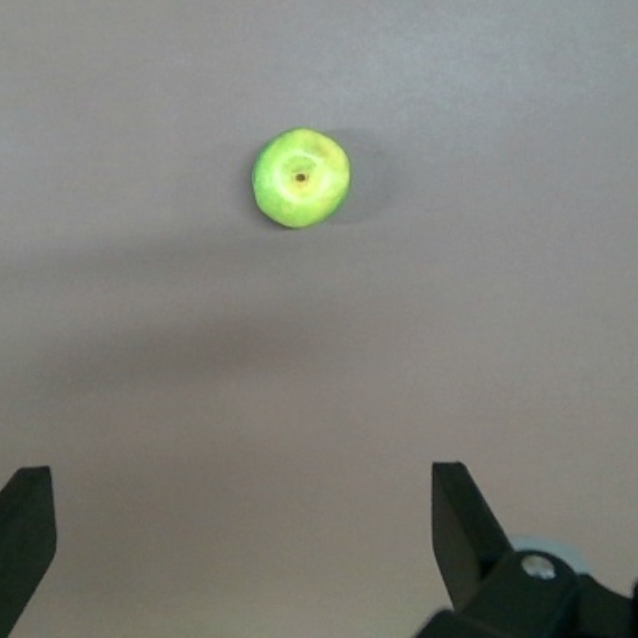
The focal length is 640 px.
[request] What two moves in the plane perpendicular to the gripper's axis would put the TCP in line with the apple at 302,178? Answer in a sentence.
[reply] The alignment correction needed for the apple at 302,178 in the gripper's own frame is 2.7 centimetres right and 7.0 centimetres up.
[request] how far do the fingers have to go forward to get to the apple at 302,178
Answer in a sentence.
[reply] Along the gripper's pointing direction, the apple at 302,178 lies ahead of the fingertips by 35.1 centimetres.
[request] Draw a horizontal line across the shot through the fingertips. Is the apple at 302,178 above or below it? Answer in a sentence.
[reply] The apple at 302,178 appears above the fingertips in the shot.
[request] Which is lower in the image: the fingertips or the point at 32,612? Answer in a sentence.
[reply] In the image, the point at 32,612 appears lower than the fingertips.
